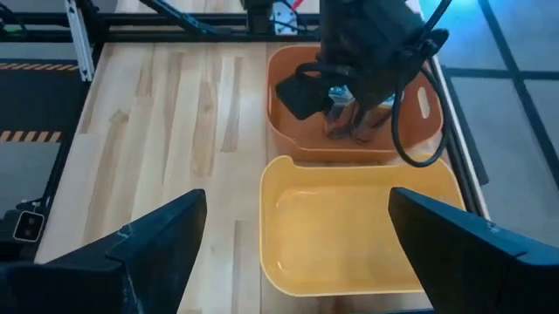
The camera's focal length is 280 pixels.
How far ahead of your fingertips is the orange bin @ <328, 151>, counting only the way the gripper faces in cm? Format: JSON
Answer:
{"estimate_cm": 32.3}
how far left or right do the fingers have to go to be in line with the orange bin @ <328, 151>
Use cm. Format: JSON Positive means right.
Answer:
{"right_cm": 6.8}
